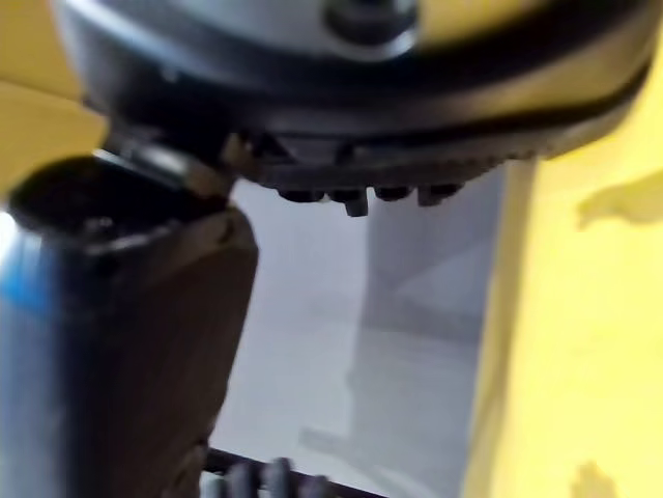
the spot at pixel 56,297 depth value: 14.6 centimeters
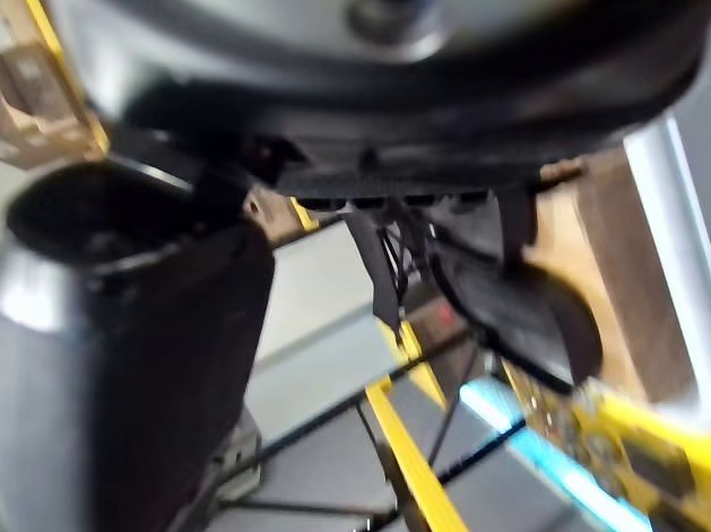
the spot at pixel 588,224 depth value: 29.6 centimeters
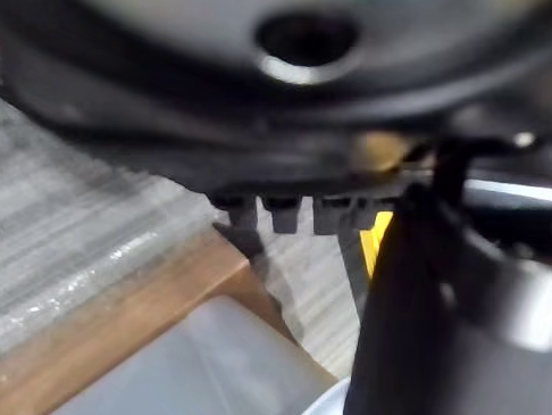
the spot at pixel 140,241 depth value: 74.6 centimeters
